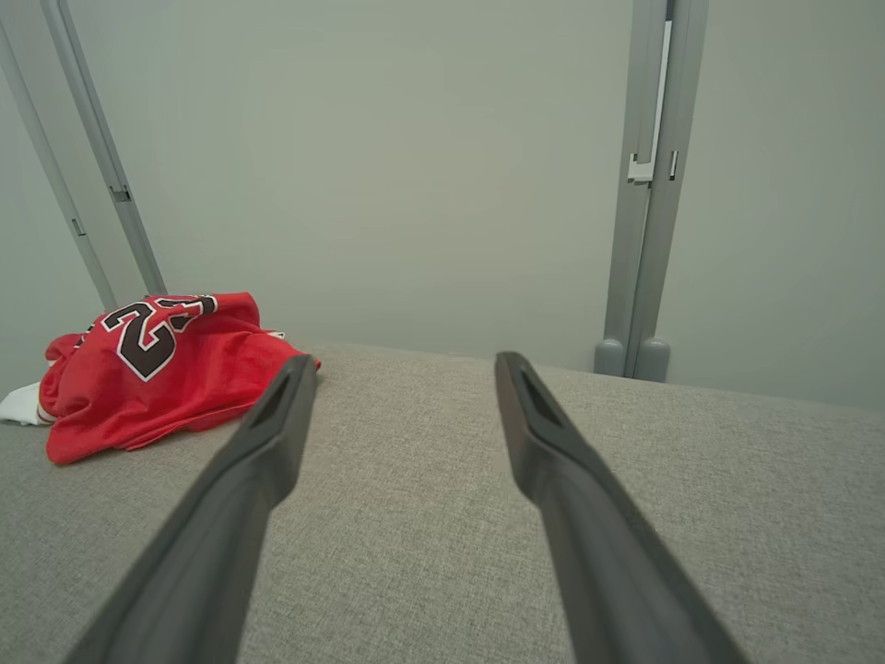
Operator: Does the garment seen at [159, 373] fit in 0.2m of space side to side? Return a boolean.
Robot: true
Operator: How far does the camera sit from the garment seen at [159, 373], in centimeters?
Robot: 33.7
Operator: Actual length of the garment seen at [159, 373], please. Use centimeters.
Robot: 20.4
